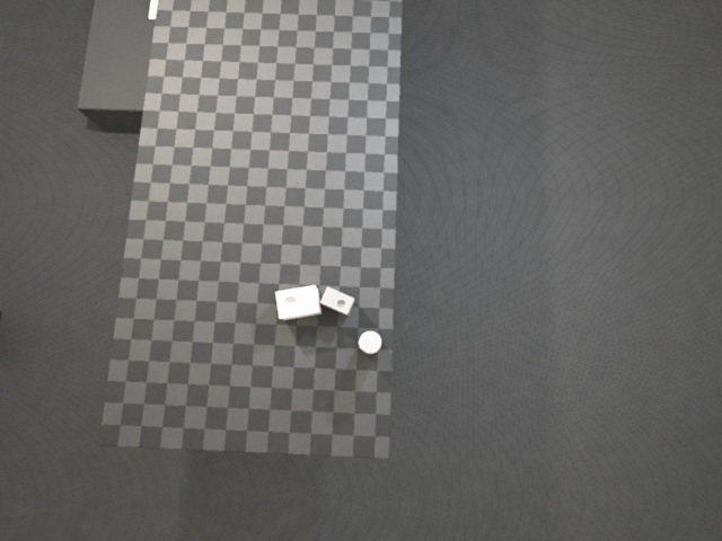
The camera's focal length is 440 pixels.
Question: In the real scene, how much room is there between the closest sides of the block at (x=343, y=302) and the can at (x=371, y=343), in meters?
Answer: 0.07

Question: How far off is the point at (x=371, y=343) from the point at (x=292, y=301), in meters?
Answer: 0.24

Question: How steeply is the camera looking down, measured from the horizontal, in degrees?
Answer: 81

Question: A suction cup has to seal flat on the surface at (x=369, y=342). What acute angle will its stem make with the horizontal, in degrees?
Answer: 90

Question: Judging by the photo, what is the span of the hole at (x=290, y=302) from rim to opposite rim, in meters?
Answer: 0.03

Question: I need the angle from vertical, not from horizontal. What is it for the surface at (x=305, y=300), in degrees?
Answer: 90

